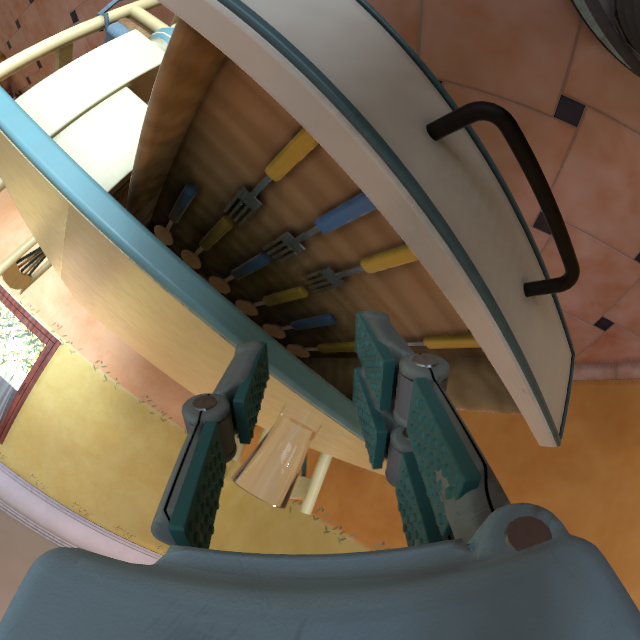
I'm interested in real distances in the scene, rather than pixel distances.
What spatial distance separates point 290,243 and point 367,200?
0.366 feet

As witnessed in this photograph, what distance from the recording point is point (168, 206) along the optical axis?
1.229 feet

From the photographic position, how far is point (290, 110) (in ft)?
0.34

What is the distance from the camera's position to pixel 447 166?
0.436 feet

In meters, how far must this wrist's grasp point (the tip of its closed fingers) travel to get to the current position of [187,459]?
0.07

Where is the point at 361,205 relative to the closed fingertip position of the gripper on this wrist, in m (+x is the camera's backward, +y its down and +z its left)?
(-0.094, -0.104, -0.032)

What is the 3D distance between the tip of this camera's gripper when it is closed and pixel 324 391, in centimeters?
20.4

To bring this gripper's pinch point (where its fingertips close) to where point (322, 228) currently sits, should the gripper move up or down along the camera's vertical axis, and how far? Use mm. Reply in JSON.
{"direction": "up", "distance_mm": 98}

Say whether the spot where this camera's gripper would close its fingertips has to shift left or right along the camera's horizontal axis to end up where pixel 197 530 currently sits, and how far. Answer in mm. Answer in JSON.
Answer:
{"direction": "left", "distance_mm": 23}

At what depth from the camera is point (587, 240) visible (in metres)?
0.74

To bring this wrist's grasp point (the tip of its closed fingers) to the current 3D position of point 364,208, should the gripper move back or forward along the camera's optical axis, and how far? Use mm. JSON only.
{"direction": "forward", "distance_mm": 95}

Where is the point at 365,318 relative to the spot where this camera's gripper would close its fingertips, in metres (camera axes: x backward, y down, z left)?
(-0.001, -0.024, -0.021)

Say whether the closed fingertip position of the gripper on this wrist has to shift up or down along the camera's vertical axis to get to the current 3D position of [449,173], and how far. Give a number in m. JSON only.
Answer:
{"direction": "up", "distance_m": 0.090}

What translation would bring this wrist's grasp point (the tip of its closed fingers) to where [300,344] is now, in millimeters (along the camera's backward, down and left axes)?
(-412, 17, 29)

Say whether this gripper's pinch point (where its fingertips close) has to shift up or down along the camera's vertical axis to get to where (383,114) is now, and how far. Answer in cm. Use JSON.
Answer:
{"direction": "up", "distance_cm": 10.3}

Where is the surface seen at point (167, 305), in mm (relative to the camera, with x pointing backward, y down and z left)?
(-296, -14, 147)

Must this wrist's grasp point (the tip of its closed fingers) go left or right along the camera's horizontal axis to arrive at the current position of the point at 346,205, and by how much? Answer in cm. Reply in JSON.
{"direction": "right", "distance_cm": 2.3}

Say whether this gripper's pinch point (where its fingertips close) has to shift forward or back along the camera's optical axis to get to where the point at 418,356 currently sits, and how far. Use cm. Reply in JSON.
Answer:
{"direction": "back", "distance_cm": 3.6}
